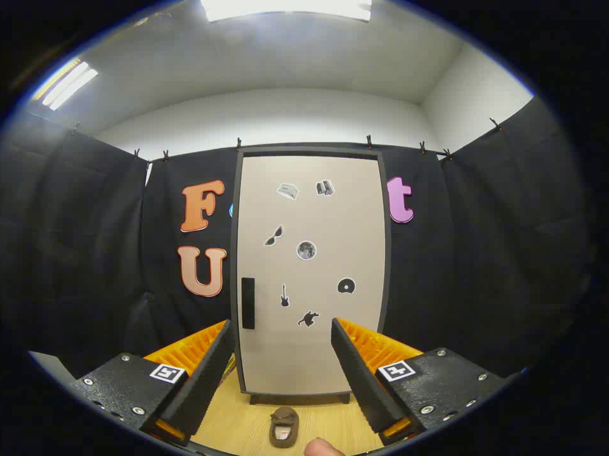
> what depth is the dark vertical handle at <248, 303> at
16.8 inches
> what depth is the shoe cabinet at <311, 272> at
17.8 inches
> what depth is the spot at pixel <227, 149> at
46.6 inches
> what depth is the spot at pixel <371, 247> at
18.3 inches
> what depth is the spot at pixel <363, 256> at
18.1 inches
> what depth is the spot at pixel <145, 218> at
41.6 inches
